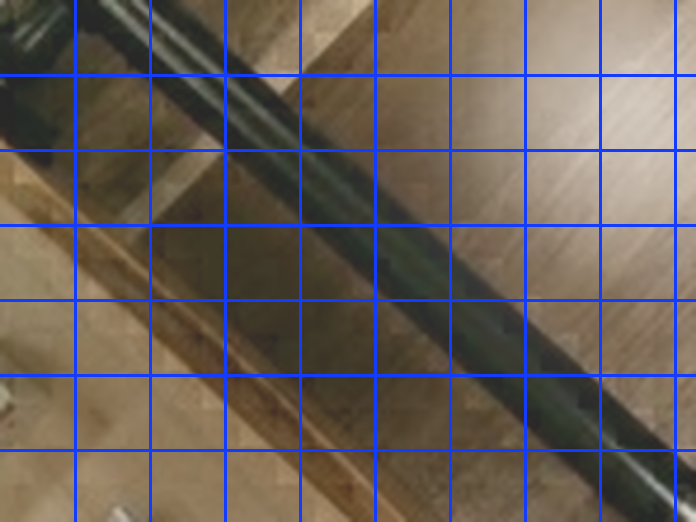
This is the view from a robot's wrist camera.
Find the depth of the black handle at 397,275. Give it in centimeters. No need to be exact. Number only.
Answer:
38
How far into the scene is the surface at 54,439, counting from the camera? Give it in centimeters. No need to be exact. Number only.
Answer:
44
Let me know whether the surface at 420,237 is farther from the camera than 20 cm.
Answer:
Yes
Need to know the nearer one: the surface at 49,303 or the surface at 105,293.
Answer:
surface at 105,293
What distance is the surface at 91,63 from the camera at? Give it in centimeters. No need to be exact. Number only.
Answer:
47
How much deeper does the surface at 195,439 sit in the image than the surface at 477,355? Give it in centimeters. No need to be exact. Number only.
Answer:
6
